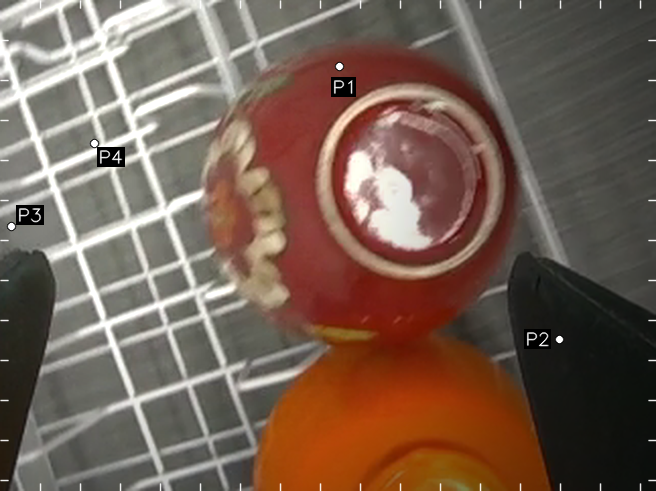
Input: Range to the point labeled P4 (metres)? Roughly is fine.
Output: 0.37m
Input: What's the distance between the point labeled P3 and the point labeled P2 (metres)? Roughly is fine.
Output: 0.33m
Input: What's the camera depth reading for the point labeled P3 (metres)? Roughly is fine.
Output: 0.39m
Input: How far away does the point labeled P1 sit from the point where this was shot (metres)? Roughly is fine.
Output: 0.25m
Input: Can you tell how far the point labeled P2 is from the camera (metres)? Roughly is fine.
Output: 0.13m
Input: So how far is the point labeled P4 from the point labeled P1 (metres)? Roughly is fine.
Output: 0.17m
